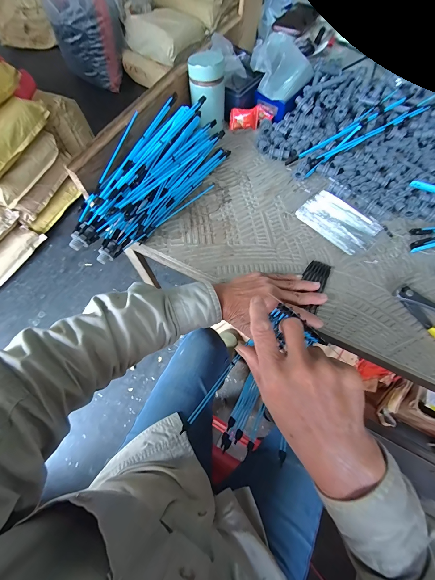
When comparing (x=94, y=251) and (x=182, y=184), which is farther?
(x=94, y=251)

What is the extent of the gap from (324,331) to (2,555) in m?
0.356

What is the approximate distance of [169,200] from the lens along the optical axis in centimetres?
42.2

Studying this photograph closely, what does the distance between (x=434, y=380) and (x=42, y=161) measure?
155.8 centimetres

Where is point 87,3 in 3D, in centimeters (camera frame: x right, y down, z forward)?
(-76.3, -168.2, 148.2)

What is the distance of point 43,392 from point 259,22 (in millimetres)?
855

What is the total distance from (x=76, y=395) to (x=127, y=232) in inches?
9.17

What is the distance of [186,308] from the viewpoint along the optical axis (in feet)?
1.036

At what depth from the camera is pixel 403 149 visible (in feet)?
1.560

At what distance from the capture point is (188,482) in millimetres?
380

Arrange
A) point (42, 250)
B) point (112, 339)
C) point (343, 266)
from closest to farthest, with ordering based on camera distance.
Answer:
point (112, 339)
point (343, 266)
point (42, 250)

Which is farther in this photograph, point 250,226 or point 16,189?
point 16,189

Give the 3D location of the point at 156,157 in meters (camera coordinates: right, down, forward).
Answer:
(-0.097, -0.210, 0.399)

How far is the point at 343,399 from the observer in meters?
0.189

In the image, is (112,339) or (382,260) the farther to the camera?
(382,260)

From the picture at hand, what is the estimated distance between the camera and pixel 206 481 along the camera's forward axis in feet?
1.259

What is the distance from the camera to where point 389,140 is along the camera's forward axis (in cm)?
48.1

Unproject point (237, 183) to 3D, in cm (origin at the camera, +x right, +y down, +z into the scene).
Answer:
(3.8, -19.6, 46.6)

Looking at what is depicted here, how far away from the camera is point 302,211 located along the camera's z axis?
1.424 ft

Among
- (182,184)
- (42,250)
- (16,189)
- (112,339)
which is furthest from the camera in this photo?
(42,250)

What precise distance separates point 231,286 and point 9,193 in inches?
48.74

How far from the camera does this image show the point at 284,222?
428 mm

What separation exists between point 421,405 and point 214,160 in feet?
3.073
